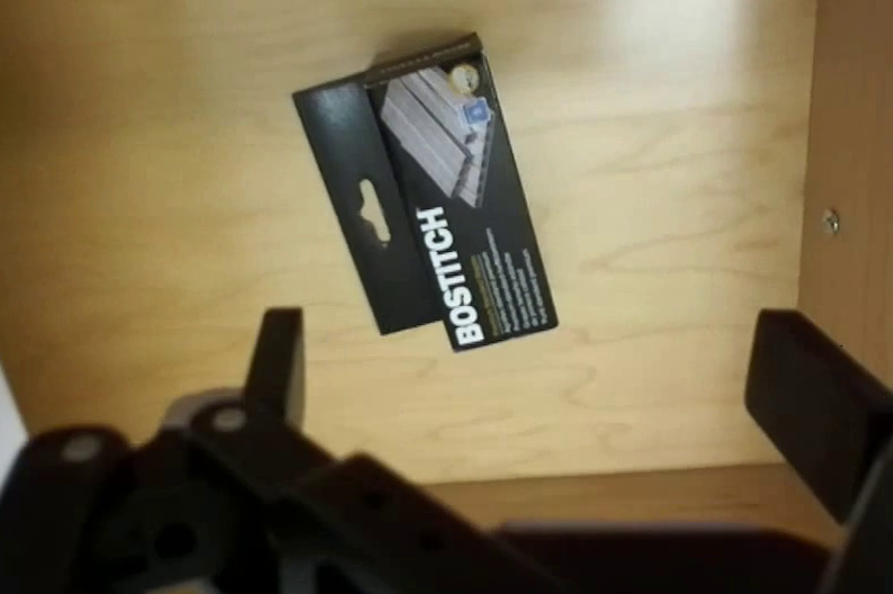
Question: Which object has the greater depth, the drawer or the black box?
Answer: The black box

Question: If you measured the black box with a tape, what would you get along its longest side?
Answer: 117 mm

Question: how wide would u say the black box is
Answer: 70 mm

